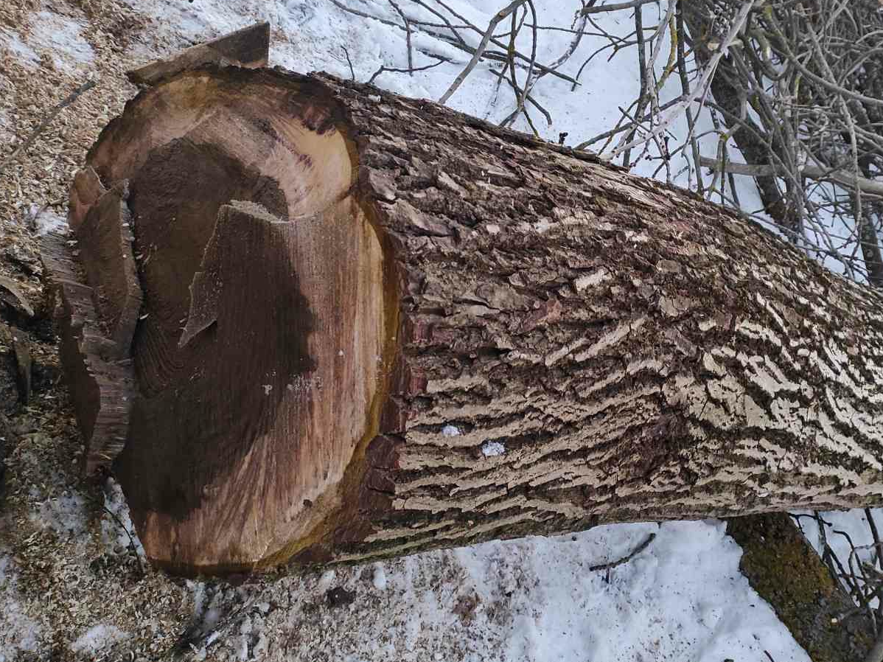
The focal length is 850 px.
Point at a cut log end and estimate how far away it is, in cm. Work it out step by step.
Location: (246, 317)
Edges: (235, 69), (253, 565)
Size in the image = √((253 - 235)² + (565 - 69)²) = 496 px
True size ≈ 50.2 cm
Depth = focal length · true size / size in the image = 850 · 50.2 / 496 = 86.0 cm
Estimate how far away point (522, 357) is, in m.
0.876
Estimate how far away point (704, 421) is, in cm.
106.3
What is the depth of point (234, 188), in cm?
90.5
